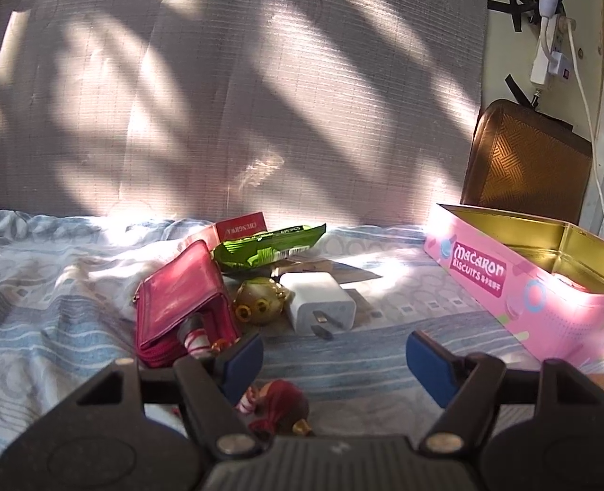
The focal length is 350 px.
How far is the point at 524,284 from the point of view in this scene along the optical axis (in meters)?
0.272

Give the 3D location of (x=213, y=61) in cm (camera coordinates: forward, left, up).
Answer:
(37.5, 11.1, 22.0)

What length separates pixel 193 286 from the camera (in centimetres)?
22.4

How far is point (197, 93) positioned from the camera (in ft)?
1.266

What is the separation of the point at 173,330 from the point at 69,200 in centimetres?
31.8

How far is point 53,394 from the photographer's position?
152 mm

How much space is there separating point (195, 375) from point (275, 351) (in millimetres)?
153

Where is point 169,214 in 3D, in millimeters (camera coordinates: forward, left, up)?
(435, 173, 40)

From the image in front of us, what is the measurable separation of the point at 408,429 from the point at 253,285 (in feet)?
0.494

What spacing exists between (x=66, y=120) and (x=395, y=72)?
0.437 metres

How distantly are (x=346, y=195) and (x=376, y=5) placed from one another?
10.72 inches

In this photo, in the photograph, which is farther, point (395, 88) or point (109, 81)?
point (395, 88)

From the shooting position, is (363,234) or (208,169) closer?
(208,169)

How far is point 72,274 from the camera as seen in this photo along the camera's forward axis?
0.265 metres

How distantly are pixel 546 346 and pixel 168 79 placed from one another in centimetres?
48.3

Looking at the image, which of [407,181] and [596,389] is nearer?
[596,389]

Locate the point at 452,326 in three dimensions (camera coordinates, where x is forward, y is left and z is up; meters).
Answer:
(0.291, -0.134, -0.073)

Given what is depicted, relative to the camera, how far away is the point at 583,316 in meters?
0.210

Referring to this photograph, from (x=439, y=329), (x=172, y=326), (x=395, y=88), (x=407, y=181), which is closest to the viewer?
(x=172, y=326)

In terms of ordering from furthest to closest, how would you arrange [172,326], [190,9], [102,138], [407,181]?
[407,181] > [102,138] > [190,9] > [172,326]

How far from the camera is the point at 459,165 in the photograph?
0.496 m

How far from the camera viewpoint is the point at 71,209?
39.6cm

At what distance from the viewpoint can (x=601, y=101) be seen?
0.524 meters
